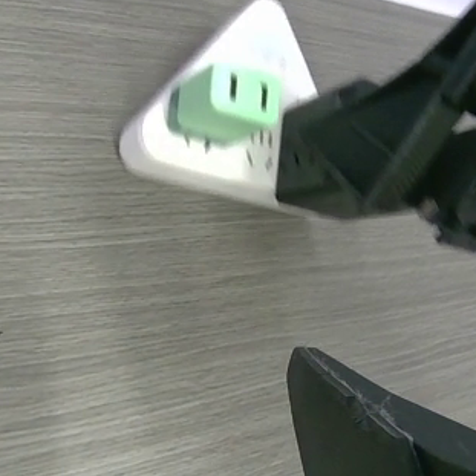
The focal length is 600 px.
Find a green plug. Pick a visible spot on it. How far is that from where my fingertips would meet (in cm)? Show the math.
Where the fingertips would meet: at (143, 360), depth ≈ 14.9 cm
Green plug: at (225, 103), depth ≈ 27.9 cm
Forward = object depth - fingertip depth = 27.9 - 14.9 = 13.0 cm
Right of the fingertips ≈ 3.5 cm
Down from the fingertips ≈ -10.3 cm
Straight-line distance = √(forward² + right² + down²) = √(13.0² + 3.5² + (-10.3)²) = 17.0 cm
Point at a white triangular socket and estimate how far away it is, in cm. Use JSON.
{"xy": [239, 172], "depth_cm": 33.1}
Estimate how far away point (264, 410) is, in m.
0.34
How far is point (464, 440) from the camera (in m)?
0.09
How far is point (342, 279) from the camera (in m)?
0.39
